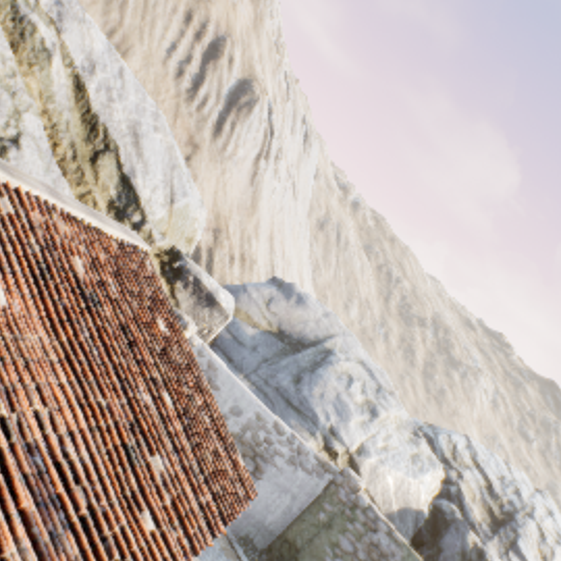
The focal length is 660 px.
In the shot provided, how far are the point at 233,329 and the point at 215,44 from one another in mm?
30422

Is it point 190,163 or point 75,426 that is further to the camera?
point 190,163

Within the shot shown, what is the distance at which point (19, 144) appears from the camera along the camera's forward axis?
44.3 ft

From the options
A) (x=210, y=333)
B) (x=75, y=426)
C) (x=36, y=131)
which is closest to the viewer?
(x=75, y=426)

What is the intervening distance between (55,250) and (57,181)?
7.49 m

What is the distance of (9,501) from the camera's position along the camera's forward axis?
4325 millimetres

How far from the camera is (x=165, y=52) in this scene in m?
40.9

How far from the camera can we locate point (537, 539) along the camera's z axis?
82.1ft

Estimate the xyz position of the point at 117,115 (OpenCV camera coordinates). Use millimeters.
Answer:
(-4119, -4184, 17210)

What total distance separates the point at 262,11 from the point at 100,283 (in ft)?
172

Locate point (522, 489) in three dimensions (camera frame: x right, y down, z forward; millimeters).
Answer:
(10603, 9137, 28411)

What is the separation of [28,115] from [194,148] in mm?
26352

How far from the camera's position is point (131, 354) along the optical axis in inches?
306

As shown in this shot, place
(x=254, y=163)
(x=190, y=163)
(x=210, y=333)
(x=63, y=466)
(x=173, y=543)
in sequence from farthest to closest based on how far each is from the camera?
(x=254, y=163) > (x=190, y=163) > (x=210, y=333) > (x=173, y=543) > (x=63, y=466)

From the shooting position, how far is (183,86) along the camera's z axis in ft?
135

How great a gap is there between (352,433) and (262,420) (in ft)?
11.0

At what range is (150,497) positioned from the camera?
6.31 metres

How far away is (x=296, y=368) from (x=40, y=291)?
14.4m

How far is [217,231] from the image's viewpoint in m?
39.2

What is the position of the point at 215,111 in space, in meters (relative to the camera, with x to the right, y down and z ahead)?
(-4.09, -10.74, 42.83)

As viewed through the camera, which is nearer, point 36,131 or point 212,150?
point 36,131

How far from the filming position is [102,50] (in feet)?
57.5

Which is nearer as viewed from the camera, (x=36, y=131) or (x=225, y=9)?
(x=36, y=131)
